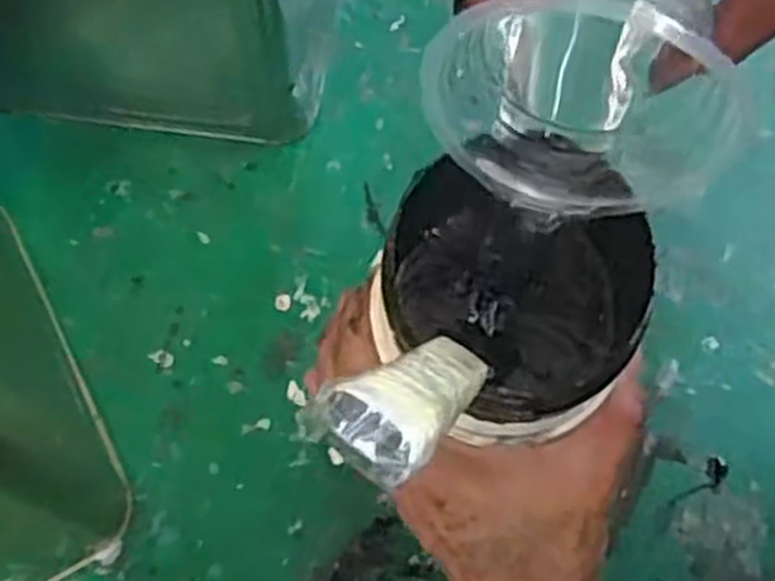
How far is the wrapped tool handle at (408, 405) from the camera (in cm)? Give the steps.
Opposite edges: (451, 339), (353, 470)
Physical span ≈ 4.7 cm
Span in the image = √((451 − 353)² + (470 − 339)²) = 164 px
Focal length ≈ 940 px
Distance from the camera = focal length × physical span / span in the image = 940 × 4.7 / 164 = 26.9 cm
